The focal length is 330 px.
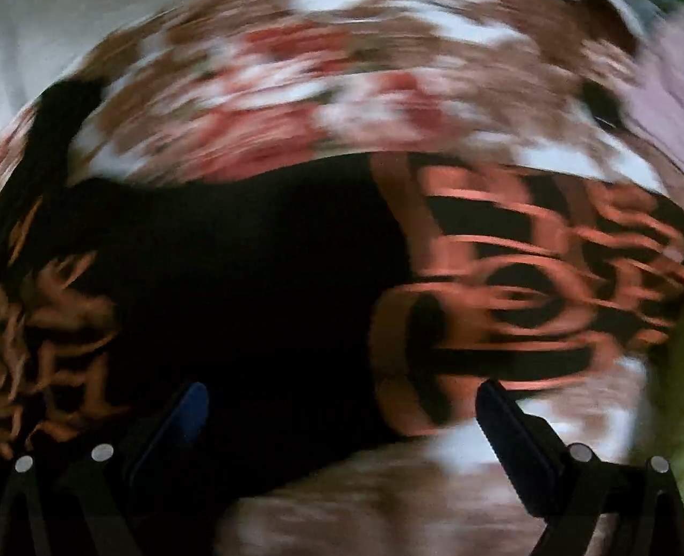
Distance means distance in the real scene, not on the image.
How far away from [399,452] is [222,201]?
21.6 cm

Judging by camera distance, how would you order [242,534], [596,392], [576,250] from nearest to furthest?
1. [242,534]
2. [596,392]
3. [576,250]

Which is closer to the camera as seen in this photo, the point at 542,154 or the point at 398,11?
the point at 542,154

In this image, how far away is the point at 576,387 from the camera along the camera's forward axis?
0.574 feet

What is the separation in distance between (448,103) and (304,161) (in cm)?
16.1

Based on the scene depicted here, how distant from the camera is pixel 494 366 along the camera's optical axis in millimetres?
177

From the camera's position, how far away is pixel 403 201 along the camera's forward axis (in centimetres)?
21.9

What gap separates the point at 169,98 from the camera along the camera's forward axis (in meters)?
0.33

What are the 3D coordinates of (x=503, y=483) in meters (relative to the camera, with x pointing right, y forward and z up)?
(0.096, 0.151, -0.122)

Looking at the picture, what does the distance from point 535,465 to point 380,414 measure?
0.370 ft

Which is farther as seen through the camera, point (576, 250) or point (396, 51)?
point (396, 51)

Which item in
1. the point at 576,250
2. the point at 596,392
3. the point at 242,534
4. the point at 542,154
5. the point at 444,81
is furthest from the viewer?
the point at 444,81

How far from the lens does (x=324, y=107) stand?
0.30 metres

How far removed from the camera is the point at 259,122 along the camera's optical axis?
29.8 centimetres

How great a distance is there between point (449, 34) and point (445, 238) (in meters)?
0.32

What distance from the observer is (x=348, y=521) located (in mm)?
154

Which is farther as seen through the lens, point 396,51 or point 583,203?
point 396,51

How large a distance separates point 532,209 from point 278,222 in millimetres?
191

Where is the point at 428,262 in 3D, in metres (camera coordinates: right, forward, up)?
(0.056, 0.208, 0.010)

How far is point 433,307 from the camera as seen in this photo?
0.645ft

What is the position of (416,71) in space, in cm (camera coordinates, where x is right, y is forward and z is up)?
(8.2, 30.8, 23.0)

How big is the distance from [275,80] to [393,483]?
39.8cm

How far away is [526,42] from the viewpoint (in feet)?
1.05
